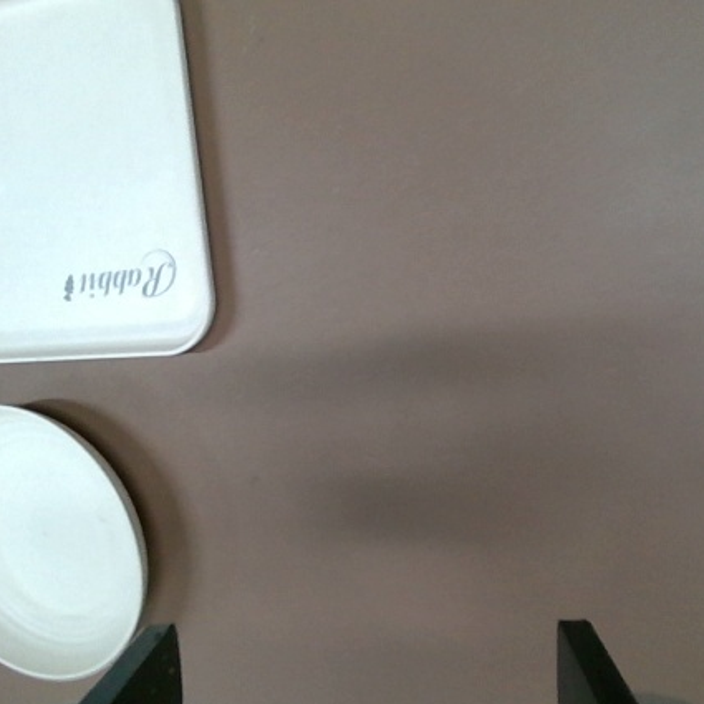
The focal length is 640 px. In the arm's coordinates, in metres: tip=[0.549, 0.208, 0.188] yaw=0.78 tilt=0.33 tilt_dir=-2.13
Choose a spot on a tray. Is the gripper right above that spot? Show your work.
Tray: pixel (40, 211)
Spot straight below the gripper: (501, 444)
Offset right in the image: about -0.287 m
Offset up in the image: about 0.134 m
Image right, in the arm's axes = (cos(yaw), sin(yaw)) = (cos(0.78), sin(0.78)) = (0.711, 0.703)
Image up, in the arm's axes = (-sin(yaw), cos(yaw)) = (-0.703, 0.711)
Move = offset right * image right + offset up * image up = -0.287 * (0.711, 0.703) + 0.134 * (-0.703, 0.711) = (-0.298, -0.106) m
Goal = tip + move = (0.549, 0.208) + (-0.298, -0.106) = (0.251, 0.102) m
Distance to move = sqrt((-0.298)^2 + (-0.106)^2) = 0.316 m
Lined up (within 0.02 m)? 0.316 >= 0.02, so no
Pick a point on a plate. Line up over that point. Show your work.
Plate: pixel (30, 547)
Spot straight below the gripper: (501, 444)
Offset right in the image: about -0.333 m
Offset up in the image: about -0.095 m
Image right, in the arm's axes = (cos(yaw), sin(yaw)) = (cos(0.78), sin(0.78)) = (0.711, 0.703)
Image up, in the arm's axes = (-sin(yaw), cos(yaw)) = (-0.703, 0.711)
Move = offset right * image right + offset up * image up = -0.333 * (0.711, 0.703) + (-0.095) * (-0.703, 0.711) = (-0.170, -0.302) m
Goal = tip + move = (0.549, 0.208) + (-0.170, -0.302) = (0.379, -0.094) m
Distance to move = sqrt((-0.170)^2 + (-0.302)^2) = 0.347 m
Lined up before the move (within 0.02 m)? 0.347 >= 0.02, so no
